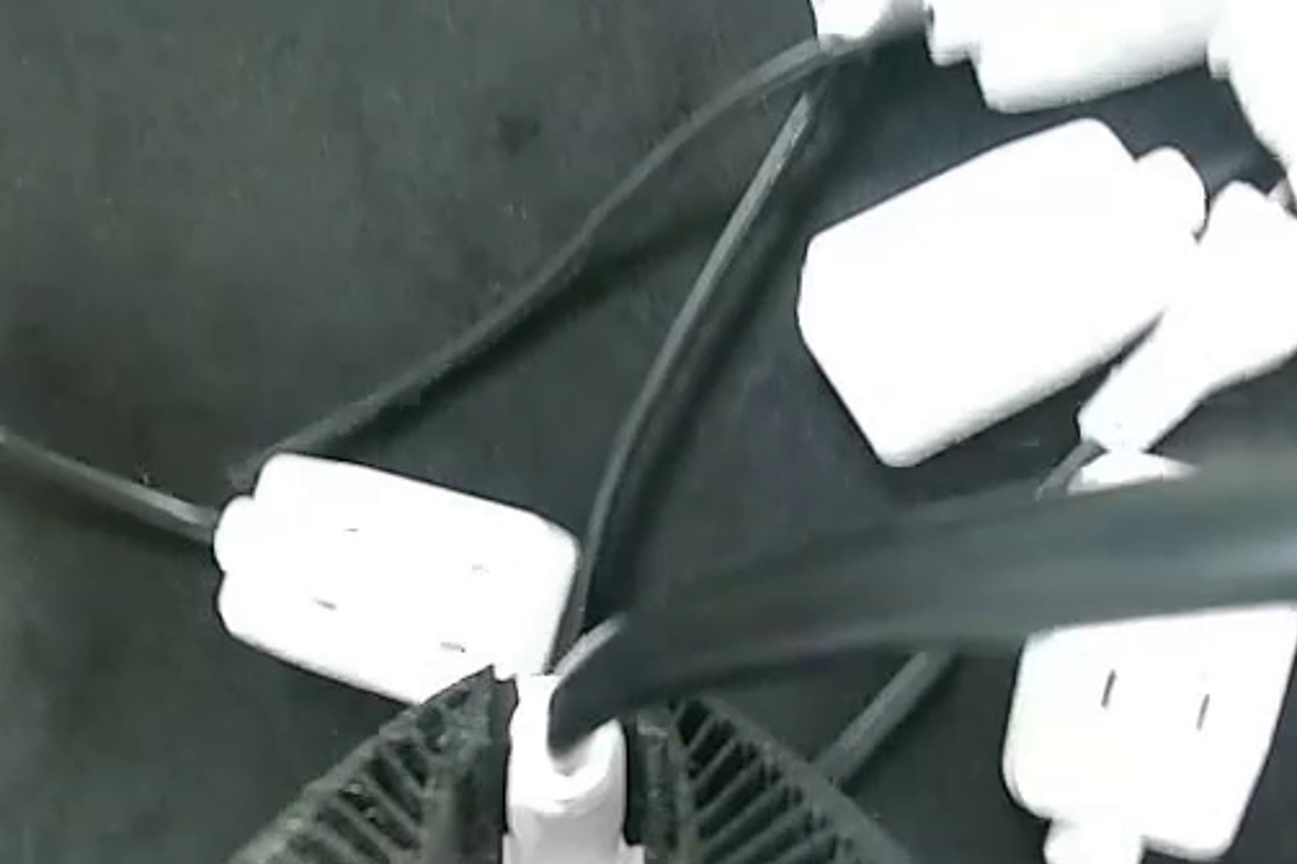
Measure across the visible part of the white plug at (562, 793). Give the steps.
Actual size: about 1.2 cm
Opposite edges: (506, 793), (625, 793)
Size in the image = 625 - 506 = 119 px
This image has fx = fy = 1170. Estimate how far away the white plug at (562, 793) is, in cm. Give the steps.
Distance = focal length * actual size / size in the image = 1170 * 1.2 / 119 = 11.8 cm
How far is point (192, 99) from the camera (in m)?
0.209
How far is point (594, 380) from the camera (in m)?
0.189
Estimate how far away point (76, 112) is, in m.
0.213
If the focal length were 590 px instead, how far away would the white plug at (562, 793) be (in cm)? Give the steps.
Distance = focal length * actual size / size in the image = 590 * 1.2 / 119 = 5.9 cm
